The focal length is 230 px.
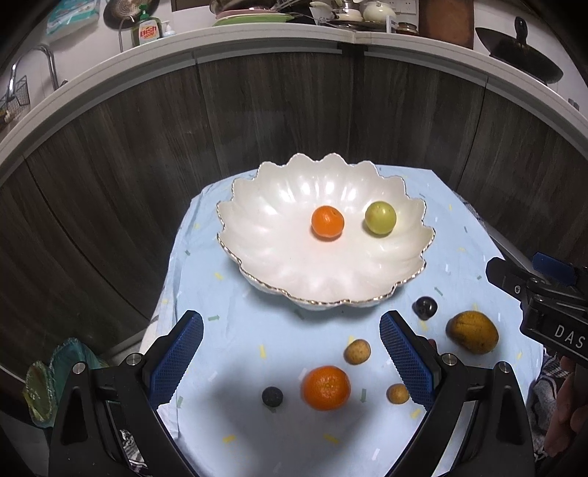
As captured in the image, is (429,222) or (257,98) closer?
(429,222)

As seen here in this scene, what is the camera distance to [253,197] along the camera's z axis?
0.34 metres

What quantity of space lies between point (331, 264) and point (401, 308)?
0.355ft

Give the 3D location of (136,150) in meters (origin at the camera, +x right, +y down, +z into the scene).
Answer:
(-0.303, -0.194, 0.334)

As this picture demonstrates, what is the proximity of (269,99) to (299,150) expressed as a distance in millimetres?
180

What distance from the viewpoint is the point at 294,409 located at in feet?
0.59

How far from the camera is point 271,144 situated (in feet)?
1.72

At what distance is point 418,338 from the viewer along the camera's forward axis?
7.9 cm

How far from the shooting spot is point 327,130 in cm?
59.8

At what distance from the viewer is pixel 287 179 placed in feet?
1.21

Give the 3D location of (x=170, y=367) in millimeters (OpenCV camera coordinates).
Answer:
(-47, 46, 70)

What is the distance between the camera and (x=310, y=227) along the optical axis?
0.34 m

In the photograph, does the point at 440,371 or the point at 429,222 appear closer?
the point at 440,371

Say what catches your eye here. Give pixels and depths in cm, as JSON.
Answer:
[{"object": "green round fruit", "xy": [380, 217], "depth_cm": 29.3}, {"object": "larger orange", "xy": [325, 387], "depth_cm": 16.8}, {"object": "small black fruit", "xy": [272, 396], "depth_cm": 18.3}, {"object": "light blue tablecloth", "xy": [235, 293], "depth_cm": 27.3}, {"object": "white scalloped bowl", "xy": [279, 264], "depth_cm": 29.4}]

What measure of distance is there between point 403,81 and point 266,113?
0.36 metres

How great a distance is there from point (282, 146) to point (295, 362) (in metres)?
0.51

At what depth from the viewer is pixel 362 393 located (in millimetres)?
186

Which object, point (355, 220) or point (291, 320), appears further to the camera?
point (355, 220)
